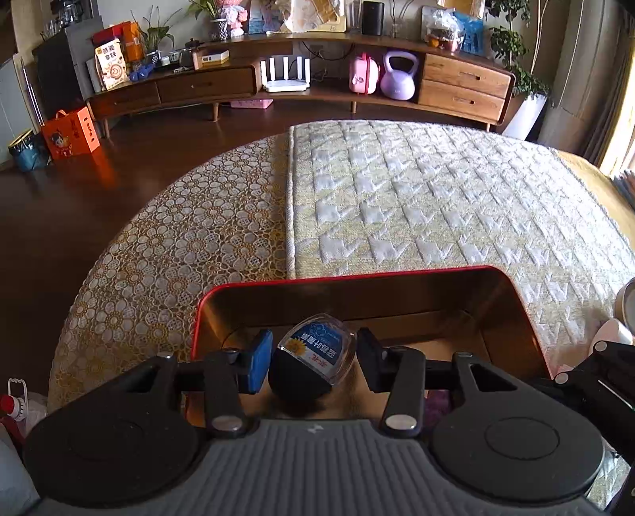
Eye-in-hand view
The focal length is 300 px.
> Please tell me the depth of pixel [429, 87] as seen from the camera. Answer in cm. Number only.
121.9
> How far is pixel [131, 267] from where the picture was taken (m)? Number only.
0.243
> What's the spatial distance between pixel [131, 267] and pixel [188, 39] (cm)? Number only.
182.4
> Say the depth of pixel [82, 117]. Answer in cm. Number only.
124.2
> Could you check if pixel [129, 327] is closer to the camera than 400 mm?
yep
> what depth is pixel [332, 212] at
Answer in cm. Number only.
27.8
